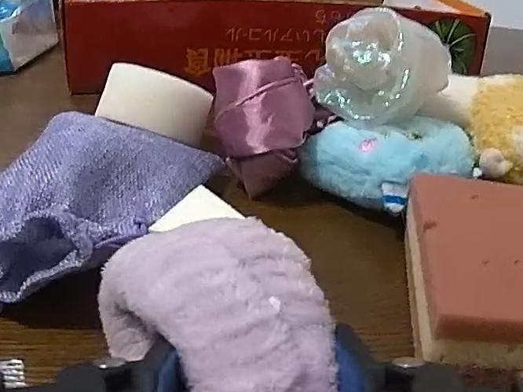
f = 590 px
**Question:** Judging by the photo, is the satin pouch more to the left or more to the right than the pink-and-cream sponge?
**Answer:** left

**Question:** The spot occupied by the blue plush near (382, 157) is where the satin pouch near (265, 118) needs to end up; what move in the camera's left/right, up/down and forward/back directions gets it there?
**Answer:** right: 5 centimeters; down: 2 centimeters; back: 1 centimeter

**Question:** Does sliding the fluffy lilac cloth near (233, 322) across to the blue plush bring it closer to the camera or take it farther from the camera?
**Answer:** farther

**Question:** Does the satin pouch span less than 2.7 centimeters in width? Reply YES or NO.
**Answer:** NO

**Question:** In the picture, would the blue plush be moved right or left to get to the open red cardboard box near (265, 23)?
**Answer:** left

